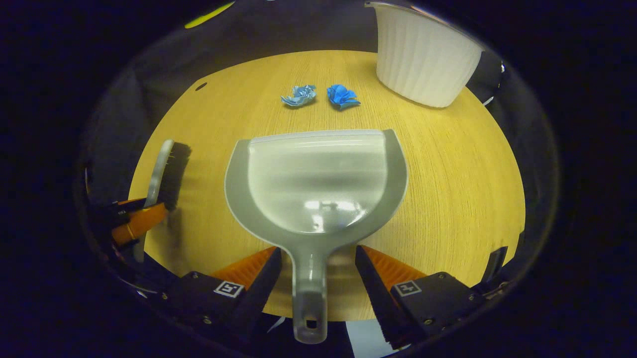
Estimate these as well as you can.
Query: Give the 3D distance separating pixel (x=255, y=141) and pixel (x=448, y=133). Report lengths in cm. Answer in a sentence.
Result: My estimate is 30.8 centimetres.
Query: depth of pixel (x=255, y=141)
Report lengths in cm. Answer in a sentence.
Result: The depth is 19.3 centimetres.
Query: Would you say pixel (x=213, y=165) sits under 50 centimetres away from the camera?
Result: yes
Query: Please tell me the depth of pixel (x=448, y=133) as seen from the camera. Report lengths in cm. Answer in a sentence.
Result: It's about 19.5 centimetres away.
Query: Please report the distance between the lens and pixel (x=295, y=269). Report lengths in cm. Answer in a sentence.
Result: It's about 11.8 centimetres away.
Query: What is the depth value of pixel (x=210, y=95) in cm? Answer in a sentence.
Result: Its depth is about 29.3 centimetres.
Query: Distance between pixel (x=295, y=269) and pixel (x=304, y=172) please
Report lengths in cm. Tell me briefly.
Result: About 11.8 centimetres apart.
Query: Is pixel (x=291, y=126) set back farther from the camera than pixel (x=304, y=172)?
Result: yes
